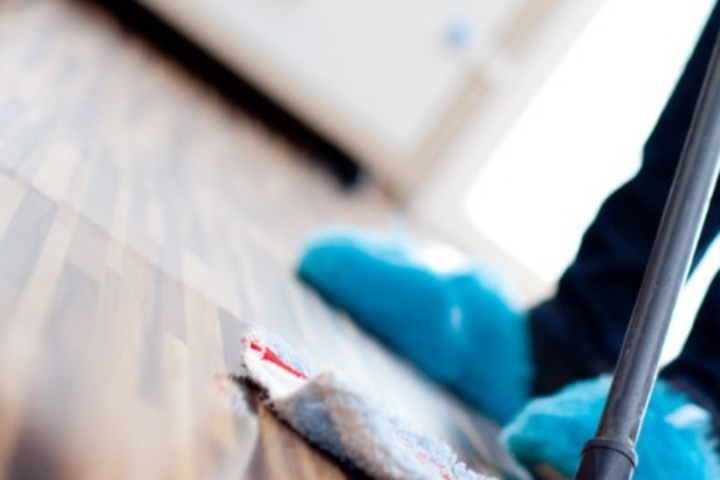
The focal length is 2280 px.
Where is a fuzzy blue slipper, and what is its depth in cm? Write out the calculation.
Position in the image: (427, 316)
Edge pixels: (309, 240), (531, 381)
Span in pixels = √((531 - 309)² + (381 - 240)²) = 263 px
Actual span ≈ 21.9 cm
Distance from the camera = focal length × actual span / span in pixels = 2280 × 21.9 / 263 = 189.9 cm
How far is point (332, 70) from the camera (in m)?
3.320
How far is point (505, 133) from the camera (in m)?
3.665
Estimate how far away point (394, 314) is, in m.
1.893
